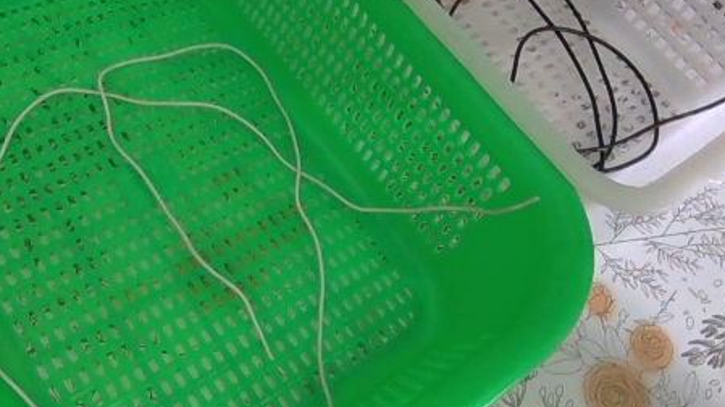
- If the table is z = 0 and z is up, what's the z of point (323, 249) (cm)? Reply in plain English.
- It's 0.0 cm up.
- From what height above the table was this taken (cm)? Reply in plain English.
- The camera is at 30.1 cm.
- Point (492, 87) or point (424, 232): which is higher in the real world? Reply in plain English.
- Point (492, 87) is higher.
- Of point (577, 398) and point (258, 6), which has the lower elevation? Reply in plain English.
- It's point (577, 398).
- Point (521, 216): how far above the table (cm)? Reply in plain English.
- It's 7.9 cm up.
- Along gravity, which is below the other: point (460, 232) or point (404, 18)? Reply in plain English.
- It's point (460, 232).
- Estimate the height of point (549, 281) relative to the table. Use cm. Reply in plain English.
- Its height is 8.8 cm.
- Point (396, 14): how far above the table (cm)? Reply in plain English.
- It's 9.4 cm up.
